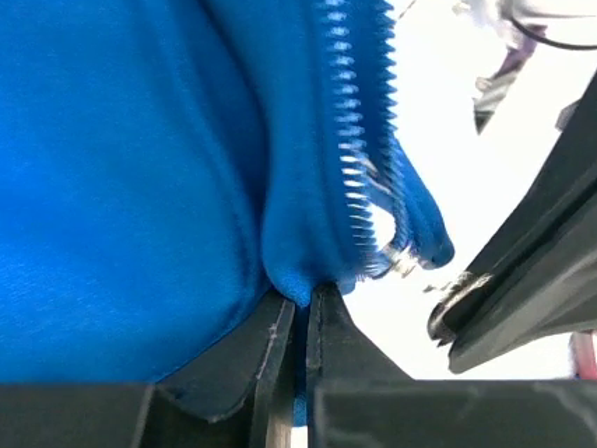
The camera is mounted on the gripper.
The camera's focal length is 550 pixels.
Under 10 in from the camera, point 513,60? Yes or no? No.
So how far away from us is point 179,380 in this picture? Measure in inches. 3.2 in.
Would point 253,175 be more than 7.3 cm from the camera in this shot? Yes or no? Yes.
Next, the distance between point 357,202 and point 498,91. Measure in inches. 12.8 in.
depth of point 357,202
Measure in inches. 4.6 in.
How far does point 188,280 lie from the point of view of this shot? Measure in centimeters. 13.1 cm.
